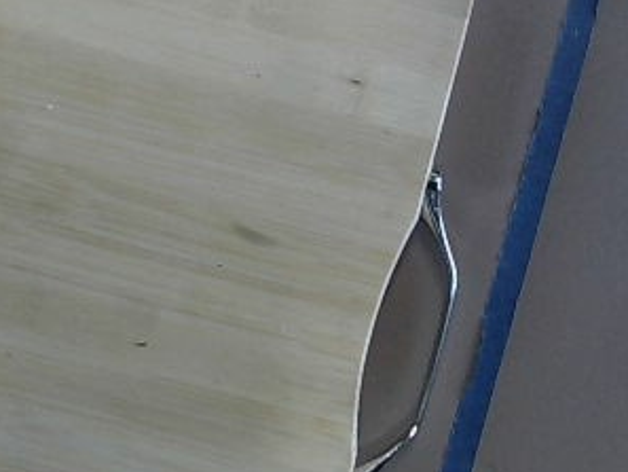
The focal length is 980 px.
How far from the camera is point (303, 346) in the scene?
1.049 ft

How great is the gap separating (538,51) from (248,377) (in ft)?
0.471

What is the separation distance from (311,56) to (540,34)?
0.076 m

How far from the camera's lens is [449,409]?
327 millimetres

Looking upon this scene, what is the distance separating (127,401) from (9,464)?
0.044m

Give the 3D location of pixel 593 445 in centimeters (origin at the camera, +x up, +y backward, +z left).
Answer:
(-7.1, -32.5, -9.4)

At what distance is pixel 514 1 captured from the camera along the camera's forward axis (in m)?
0.319

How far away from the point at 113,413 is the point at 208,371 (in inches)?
1.33

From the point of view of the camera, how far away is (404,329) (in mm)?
326

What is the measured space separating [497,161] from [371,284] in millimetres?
59

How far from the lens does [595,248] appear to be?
32.1 cm

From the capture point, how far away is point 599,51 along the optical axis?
318mm

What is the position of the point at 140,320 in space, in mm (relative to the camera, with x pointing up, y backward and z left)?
(-27, -323, 56)

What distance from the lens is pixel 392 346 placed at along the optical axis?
1.072 ft

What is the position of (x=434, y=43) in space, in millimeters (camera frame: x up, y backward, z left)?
(62, -312, -39)

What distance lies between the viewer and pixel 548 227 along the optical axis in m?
0.322

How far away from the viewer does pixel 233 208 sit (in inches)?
12.55

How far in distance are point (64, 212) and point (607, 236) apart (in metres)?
0.179
